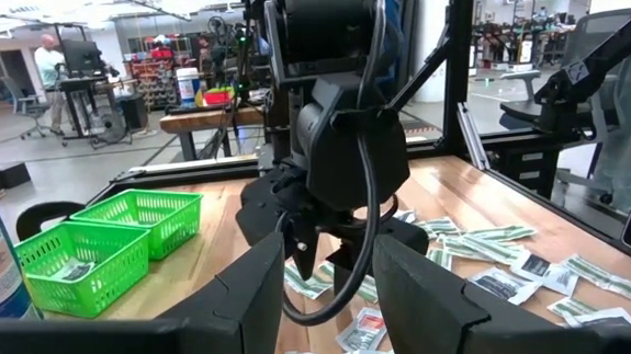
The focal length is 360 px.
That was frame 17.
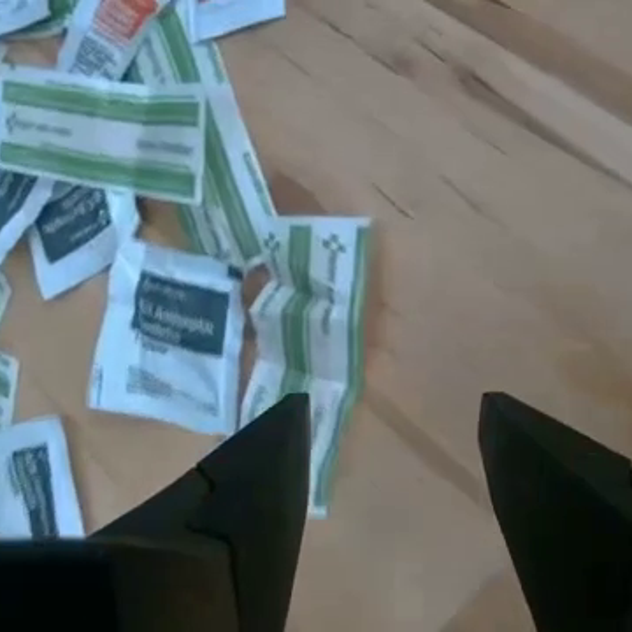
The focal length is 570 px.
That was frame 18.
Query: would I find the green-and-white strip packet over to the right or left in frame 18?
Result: left
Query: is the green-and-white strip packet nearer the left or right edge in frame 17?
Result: right
